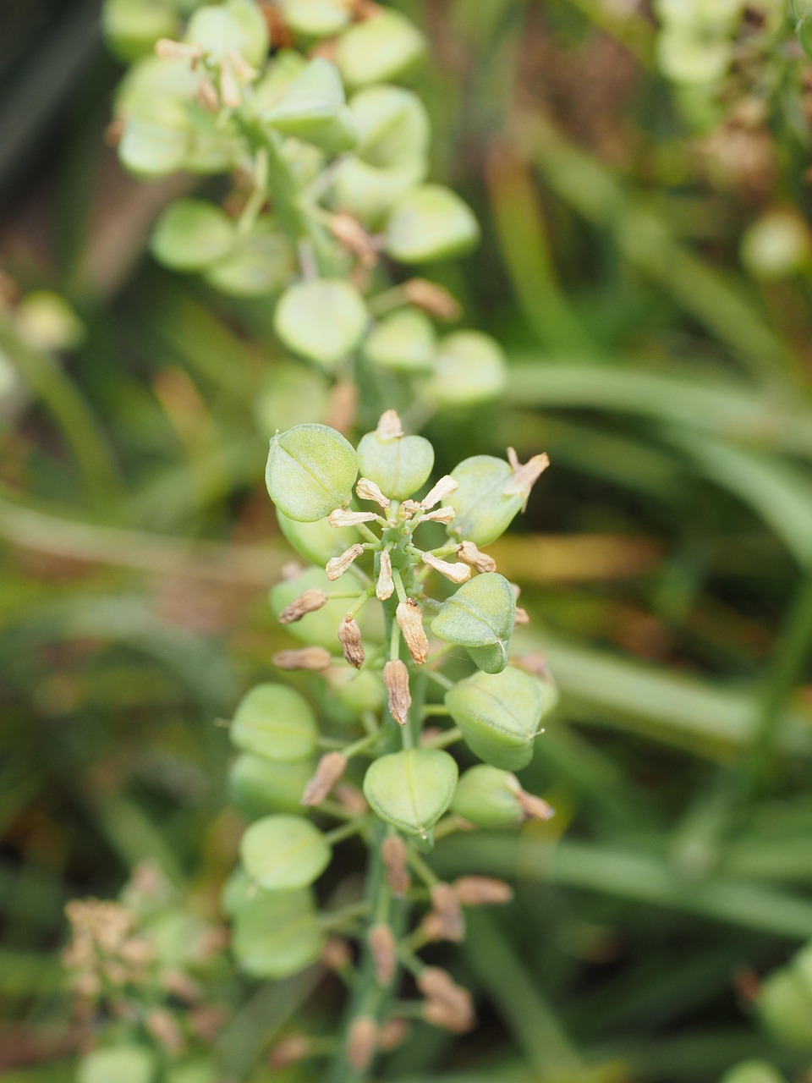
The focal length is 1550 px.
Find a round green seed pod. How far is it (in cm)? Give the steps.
Position in the image: (499, 715)
Endpoints: (476, 673), (526, 765)
Span in the image = √((526 − 476)² + (765 − 673)²) = 105 px
Actual span ≈ 1.1 cm
Depth = focal length × actual span ÷ span in the image = 1550 × 1.1 ÷ 105 = 16.2 cm
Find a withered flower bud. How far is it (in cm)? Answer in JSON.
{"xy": [397, 690], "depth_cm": 16.1}
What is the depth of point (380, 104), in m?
0.217
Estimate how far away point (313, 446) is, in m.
0.159
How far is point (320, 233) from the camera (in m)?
0.213
